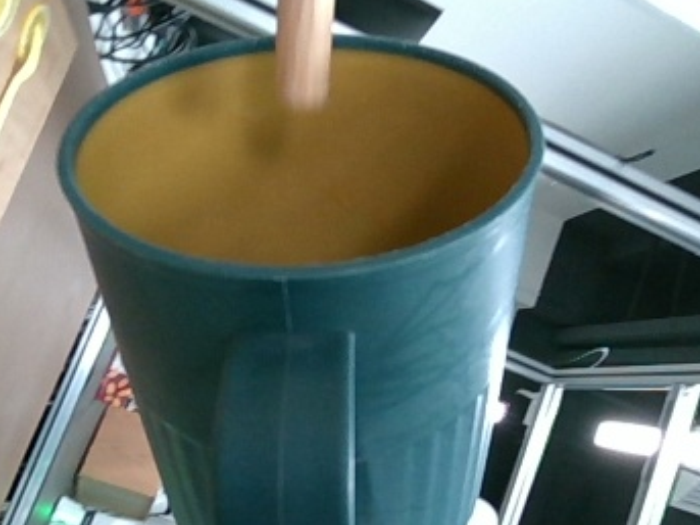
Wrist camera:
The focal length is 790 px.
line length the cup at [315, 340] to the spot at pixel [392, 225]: 6.9 cm
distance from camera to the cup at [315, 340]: 11.0 cm
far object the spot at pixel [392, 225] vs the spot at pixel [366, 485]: The spot at pixel [392, 225]
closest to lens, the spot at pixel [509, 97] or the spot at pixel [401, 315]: The spot at pixel [401, 315]
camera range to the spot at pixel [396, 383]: 12.0 cm
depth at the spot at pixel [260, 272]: 10.7 cm
